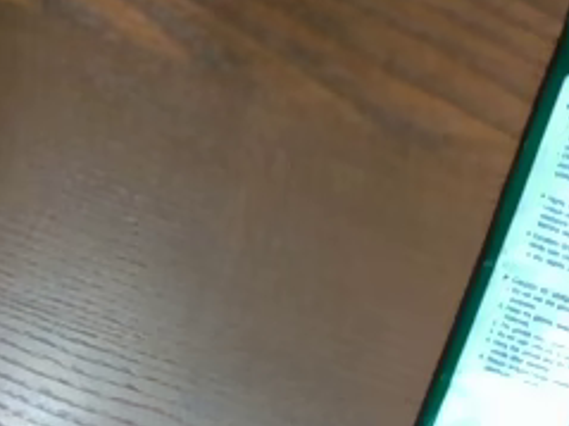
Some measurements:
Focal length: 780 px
* **point (303, 165) distance from lens (cm):** 29.9
* **point (398, 251) distance from lens (cm):** 30.6
* **camera-to-point (455, 327) distance (cm):** 31.0
